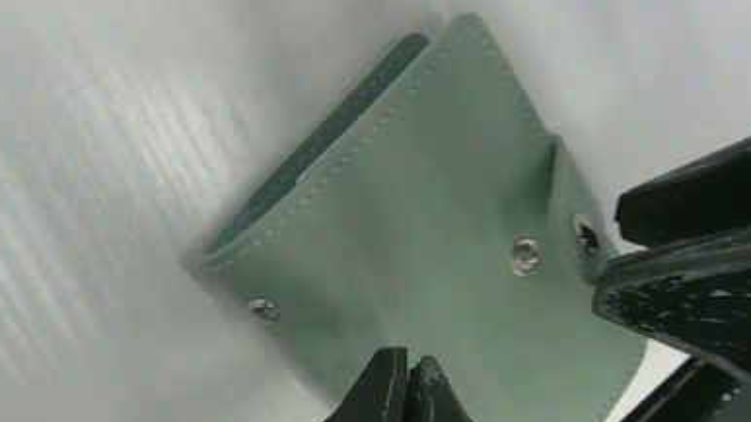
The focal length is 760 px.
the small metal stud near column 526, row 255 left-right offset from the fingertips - Right 3 cm.
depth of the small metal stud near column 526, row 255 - 17 cm.
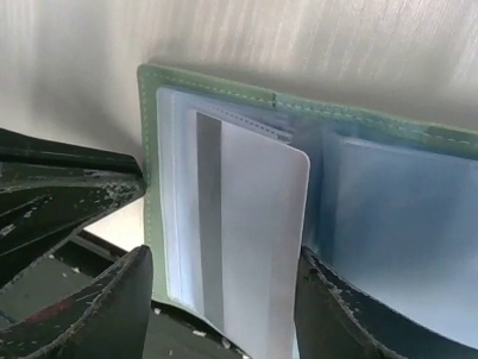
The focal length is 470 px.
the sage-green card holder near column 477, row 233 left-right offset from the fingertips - Right 7 cm.
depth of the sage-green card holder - 12 cm.
